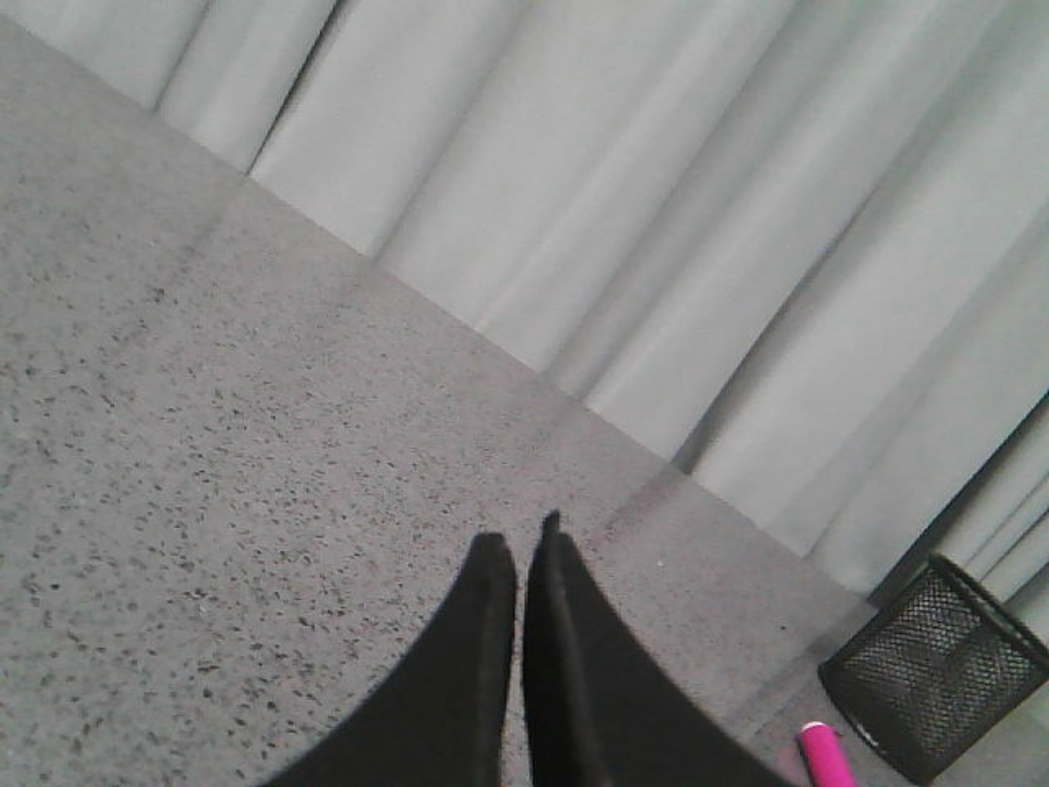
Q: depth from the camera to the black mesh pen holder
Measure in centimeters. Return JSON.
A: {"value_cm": 43.5}
